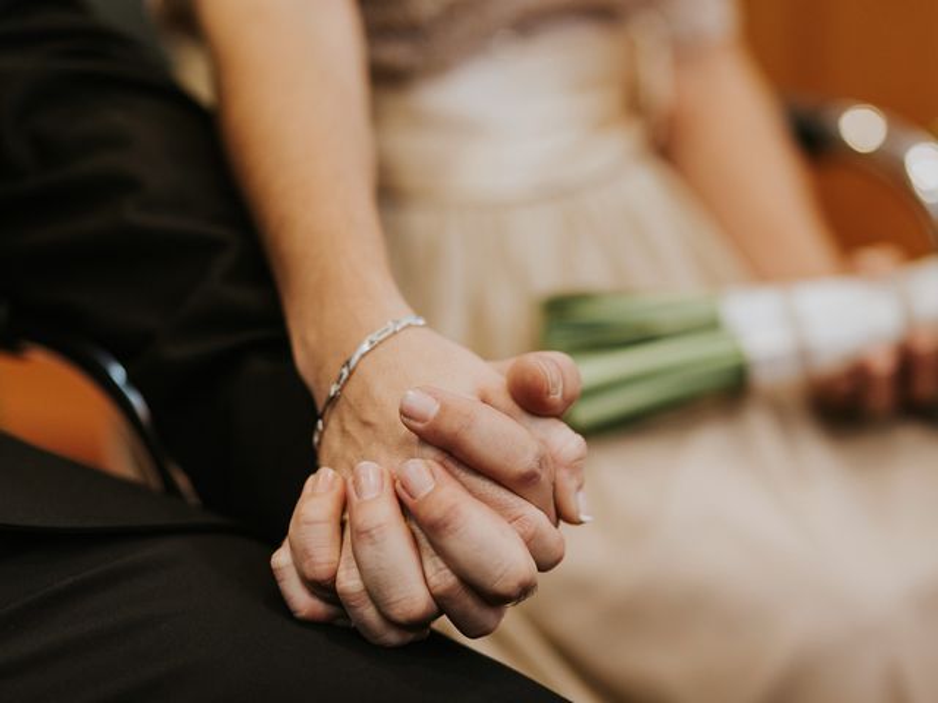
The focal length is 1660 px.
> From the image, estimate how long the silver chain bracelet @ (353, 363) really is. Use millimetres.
Looks like 62 mm.
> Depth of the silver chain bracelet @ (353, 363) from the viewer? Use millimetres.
635 mm or so.
